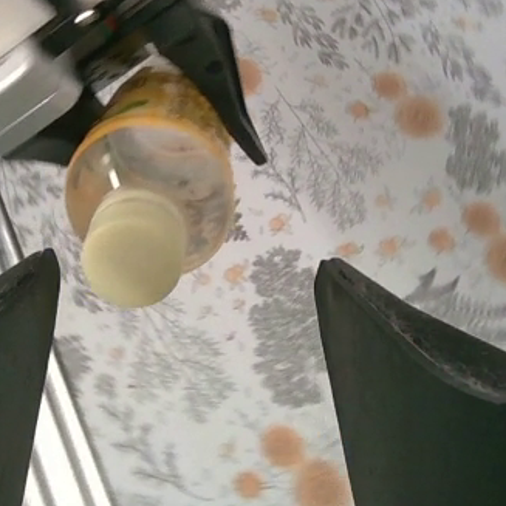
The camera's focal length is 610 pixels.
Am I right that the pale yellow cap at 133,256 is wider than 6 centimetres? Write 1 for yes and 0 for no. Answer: 0
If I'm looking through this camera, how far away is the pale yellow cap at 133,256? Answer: Approx. 17.4 centimetres
